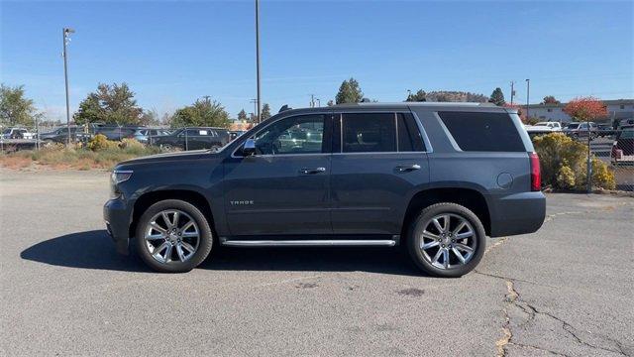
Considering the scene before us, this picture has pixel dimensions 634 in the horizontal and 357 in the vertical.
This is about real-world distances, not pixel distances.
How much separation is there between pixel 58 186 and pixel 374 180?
1154cm

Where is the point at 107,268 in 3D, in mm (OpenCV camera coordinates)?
(-2362, 1011, 6035)

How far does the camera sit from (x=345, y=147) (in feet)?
19.0

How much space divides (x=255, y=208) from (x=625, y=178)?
498 inches

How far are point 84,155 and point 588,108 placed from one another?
7300 cm

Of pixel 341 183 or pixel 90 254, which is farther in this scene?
pixel 90 254

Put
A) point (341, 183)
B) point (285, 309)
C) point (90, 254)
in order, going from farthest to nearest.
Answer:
point (90, 254) > point (341, 183) > point (285, 309)

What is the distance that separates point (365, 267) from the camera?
20.0 ft

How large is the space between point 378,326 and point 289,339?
753 millimetres

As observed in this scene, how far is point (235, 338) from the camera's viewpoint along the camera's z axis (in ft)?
13.5

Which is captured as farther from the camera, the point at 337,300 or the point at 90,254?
the point at 90,254

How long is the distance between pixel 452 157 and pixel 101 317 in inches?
147

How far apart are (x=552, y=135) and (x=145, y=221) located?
10784mm

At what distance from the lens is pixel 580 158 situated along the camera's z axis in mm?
12617

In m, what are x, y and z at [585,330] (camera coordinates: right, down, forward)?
(2.14, 1.21, 4.27)

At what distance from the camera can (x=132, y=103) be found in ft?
184

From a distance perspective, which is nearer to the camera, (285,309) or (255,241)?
(285,309)

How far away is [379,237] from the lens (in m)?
5.91

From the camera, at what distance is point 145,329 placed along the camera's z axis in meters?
4.28

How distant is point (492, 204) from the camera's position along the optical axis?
18.7ft

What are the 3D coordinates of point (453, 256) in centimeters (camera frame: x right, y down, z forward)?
(147, 84, 576)

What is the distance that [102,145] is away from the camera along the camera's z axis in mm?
26391

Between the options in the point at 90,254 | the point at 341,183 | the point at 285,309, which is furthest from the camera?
the point at 90,254
